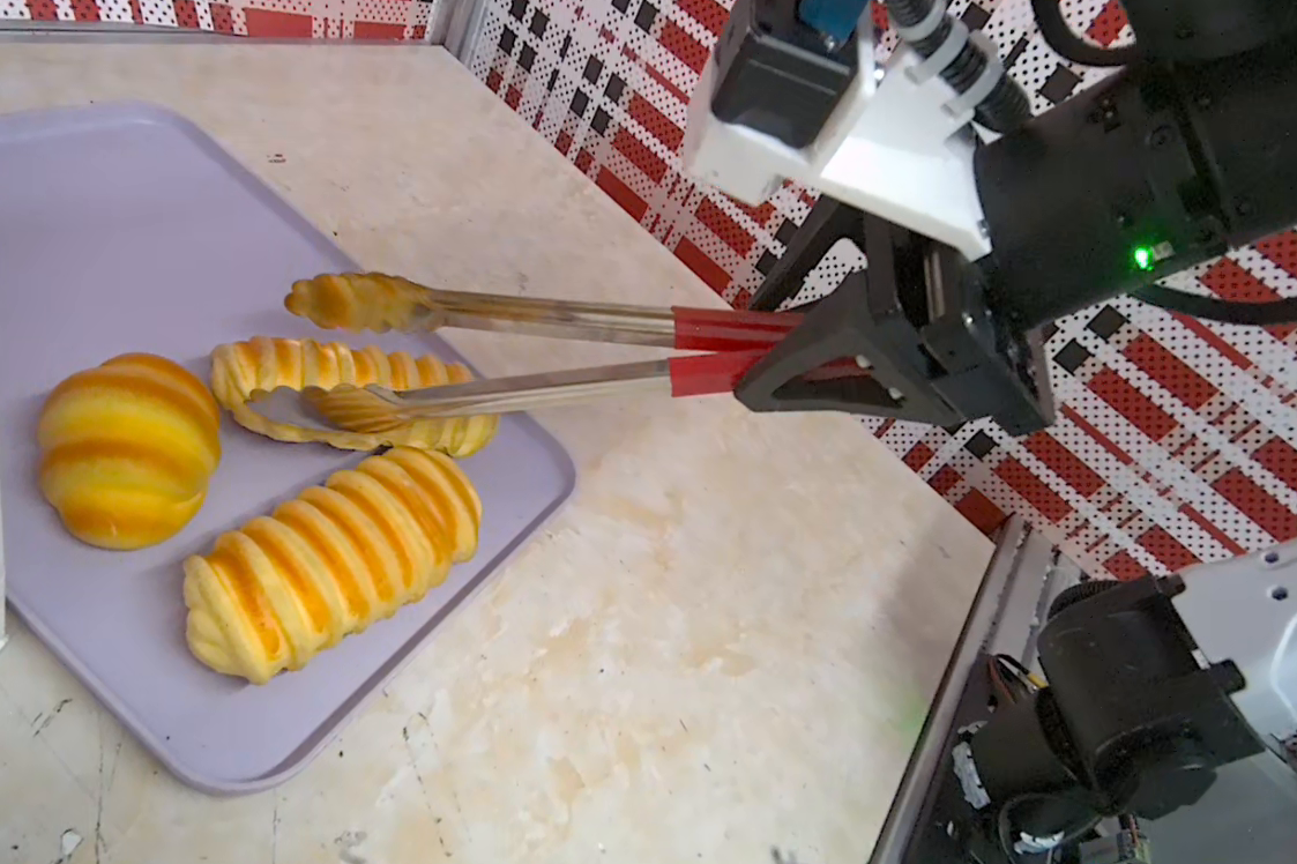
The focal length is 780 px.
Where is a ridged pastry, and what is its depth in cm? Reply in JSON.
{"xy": [351, 551], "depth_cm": 32.9}
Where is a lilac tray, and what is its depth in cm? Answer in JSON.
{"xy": [143, 243], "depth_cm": 44.5}
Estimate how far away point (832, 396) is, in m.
0.296
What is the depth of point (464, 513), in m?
0.380
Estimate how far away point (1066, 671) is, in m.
0.388
